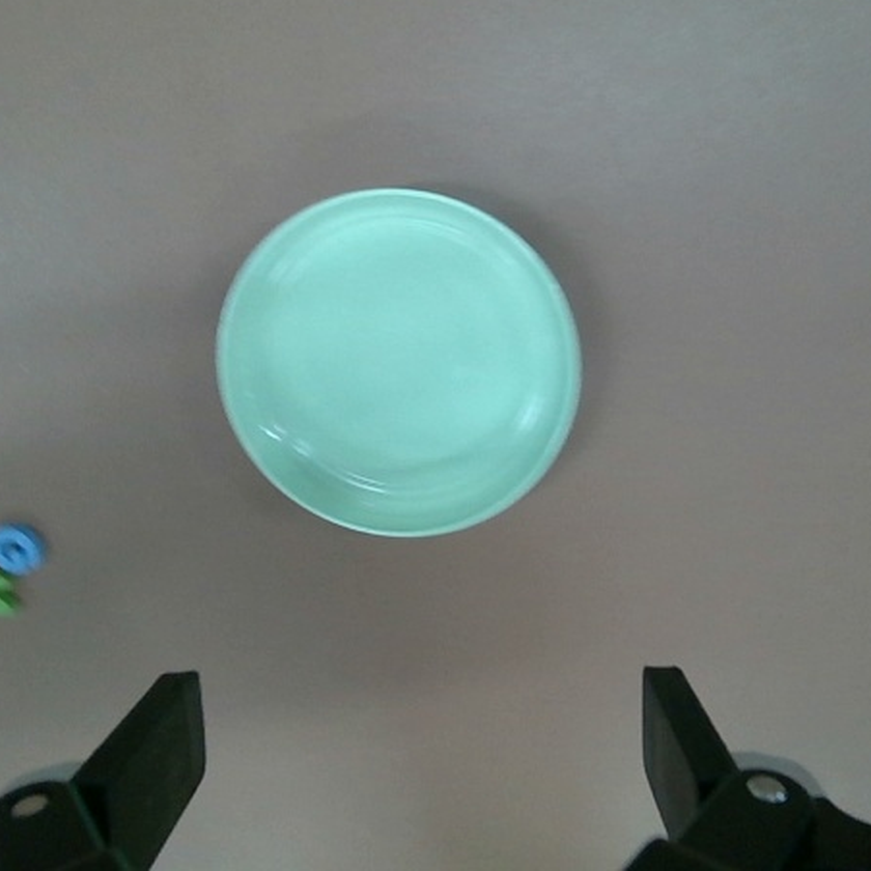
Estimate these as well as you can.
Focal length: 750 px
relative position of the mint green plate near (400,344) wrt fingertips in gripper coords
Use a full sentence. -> The move is 0.027 m left, 0.066 m up and 0.275 m forward.
